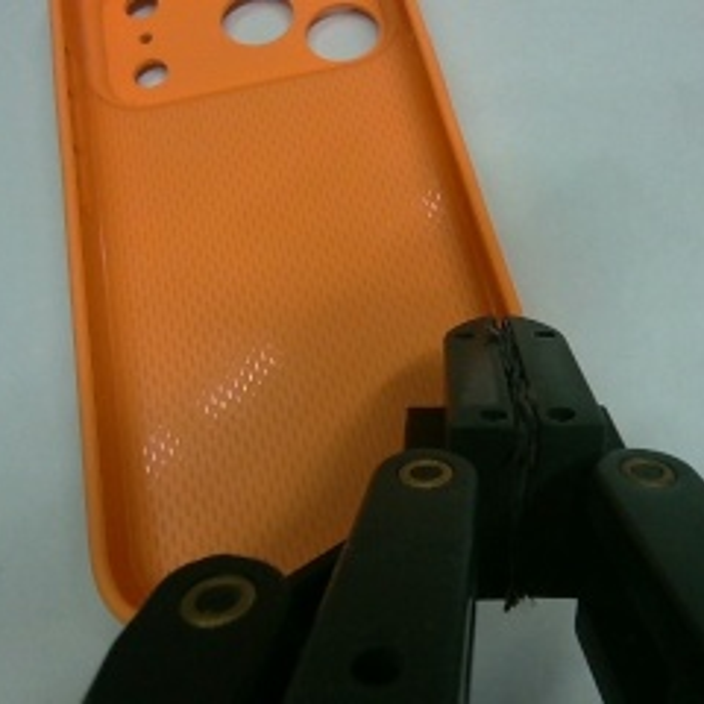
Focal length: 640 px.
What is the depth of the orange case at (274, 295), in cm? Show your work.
True span ≈ 7.8 cm
Edges: (75, 310), (508, 278)
Span in the image = √((508 − 75)² + (310 − 278)²) = 434 px
Distance = focal length × true span / span in the image = 640 × 7.8 / 434 = 11.5 cm
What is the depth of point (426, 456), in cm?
7.1
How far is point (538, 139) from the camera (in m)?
0.134
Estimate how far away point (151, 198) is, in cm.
12.6
